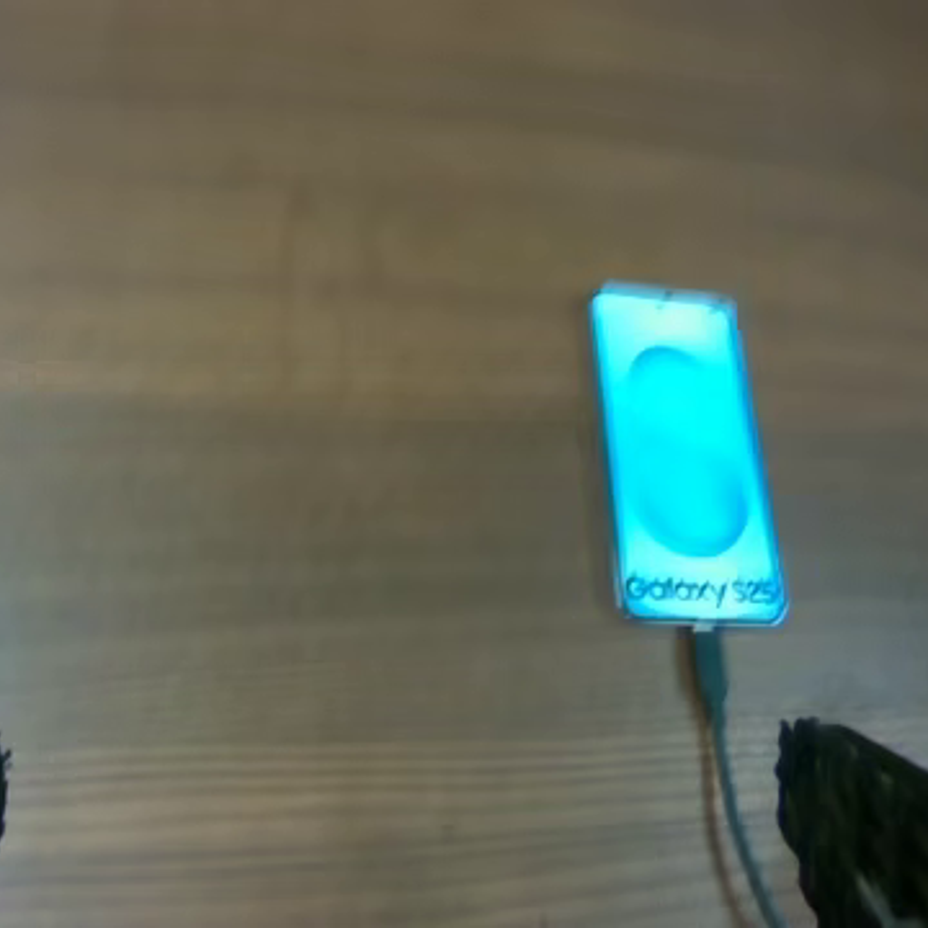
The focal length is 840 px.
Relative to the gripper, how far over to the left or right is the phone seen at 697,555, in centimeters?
right by 11.4 cm
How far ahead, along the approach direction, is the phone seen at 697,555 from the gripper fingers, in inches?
8.2 in
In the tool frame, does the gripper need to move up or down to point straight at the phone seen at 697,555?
down
